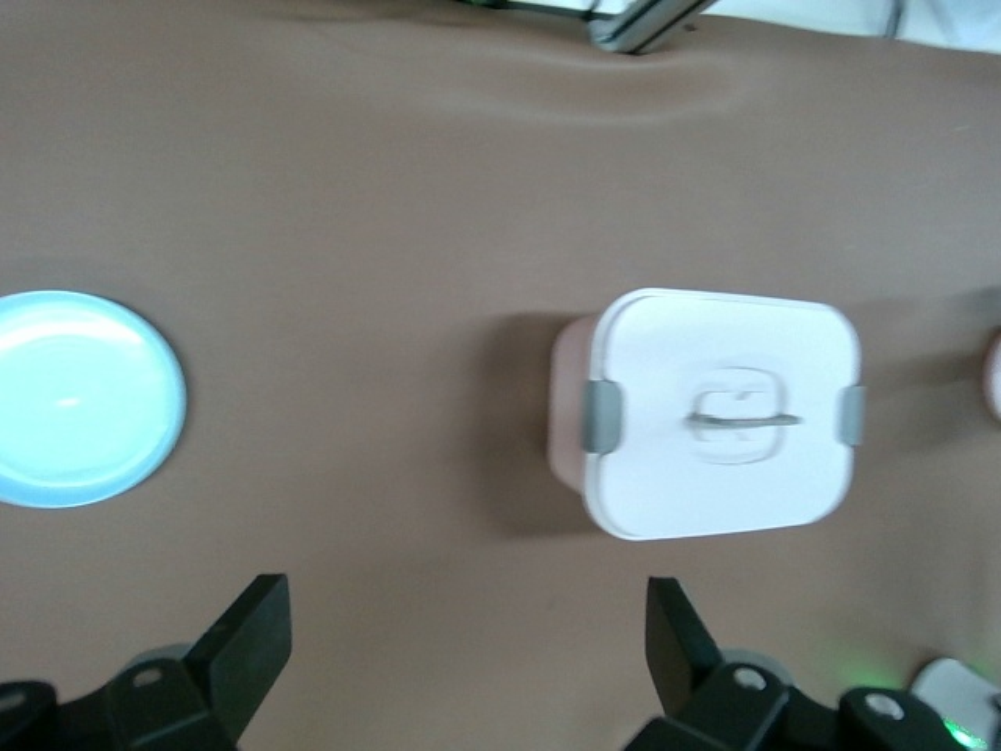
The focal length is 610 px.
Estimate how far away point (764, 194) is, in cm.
78.8
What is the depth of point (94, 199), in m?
0.526
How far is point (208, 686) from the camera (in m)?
0.113
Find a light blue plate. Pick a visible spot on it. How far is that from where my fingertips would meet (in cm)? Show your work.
Where the fingertips would meet: pixel (467, 611), depth ≈ 16.4 cm
Light blue plate: pixel (91, 382), depth ≈ 53.0 cm
Ahead = object depth - fingertip depth = 53.0 - 16.4 = 36.6 cm
Right of the fingertips ≈ -35.5 cm
Down from the fingertips ≈ -6.2 cm
Distance = sqrt(ahead^2 + right^2 + down^2) = sqrt(36.6^2 + (-35.5)^2 + (-6.2)^2) = 51.4 cm
